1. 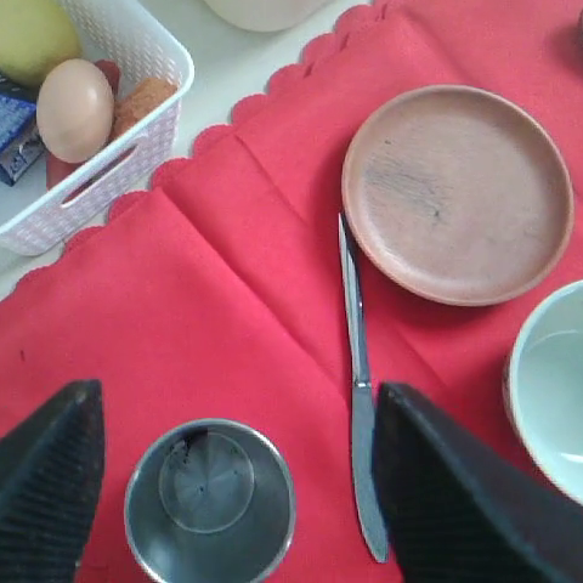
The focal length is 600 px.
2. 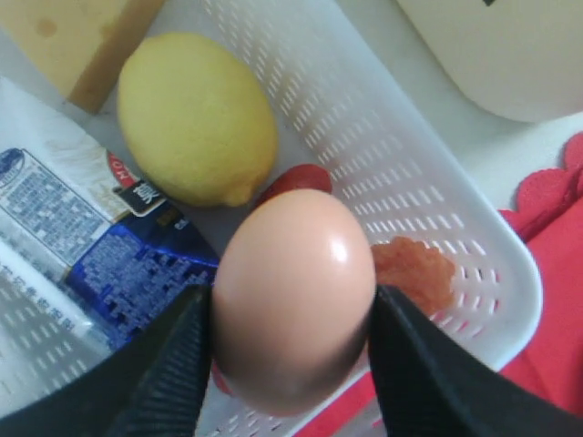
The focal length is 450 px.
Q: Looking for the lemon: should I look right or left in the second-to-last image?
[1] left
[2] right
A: [1]
